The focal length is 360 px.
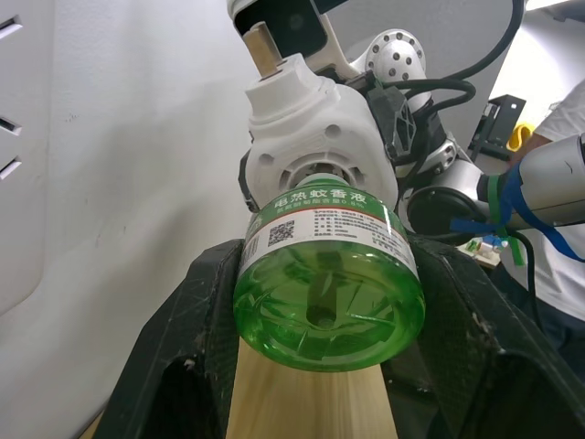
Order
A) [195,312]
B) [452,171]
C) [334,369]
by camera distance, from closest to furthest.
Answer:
[195,312]
[334,369]
[452,171]

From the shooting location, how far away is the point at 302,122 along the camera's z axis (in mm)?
122

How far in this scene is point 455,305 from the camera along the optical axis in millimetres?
66

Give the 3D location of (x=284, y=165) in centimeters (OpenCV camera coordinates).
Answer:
(-0.3, -1.9, 12.6)

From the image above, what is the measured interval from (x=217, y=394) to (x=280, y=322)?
0.022 m

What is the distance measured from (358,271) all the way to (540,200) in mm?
257

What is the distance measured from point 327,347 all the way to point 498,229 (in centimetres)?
26.1

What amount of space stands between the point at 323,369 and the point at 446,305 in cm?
3.7

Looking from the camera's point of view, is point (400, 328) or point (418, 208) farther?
point (418, 208)

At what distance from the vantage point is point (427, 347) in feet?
0.258

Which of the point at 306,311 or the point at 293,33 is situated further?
the point at 293,33

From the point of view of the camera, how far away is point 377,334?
8.3 cm

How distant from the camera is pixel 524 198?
0.891ft

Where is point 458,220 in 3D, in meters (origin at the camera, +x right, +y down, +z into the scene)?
(0.136, 0.002, 0.297)

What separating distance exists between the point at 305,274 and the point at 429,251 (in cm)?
2.9

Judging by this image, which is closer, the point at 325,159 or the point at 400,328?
the point at 400,328

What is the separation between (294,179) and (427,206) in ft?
0.695

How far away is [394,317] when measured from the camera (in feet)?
0.257

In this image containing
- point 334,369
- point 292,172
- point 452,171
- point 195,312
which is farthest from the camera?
point 452,171

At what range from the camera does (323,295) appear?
0.076m

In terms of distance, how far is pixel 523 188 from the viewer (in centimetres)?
27.2

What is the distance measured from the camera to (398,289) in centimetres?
7.3

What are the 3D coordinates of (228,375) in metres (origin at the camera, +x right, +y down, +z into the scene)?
(-0.014, 0.033, 0.075)
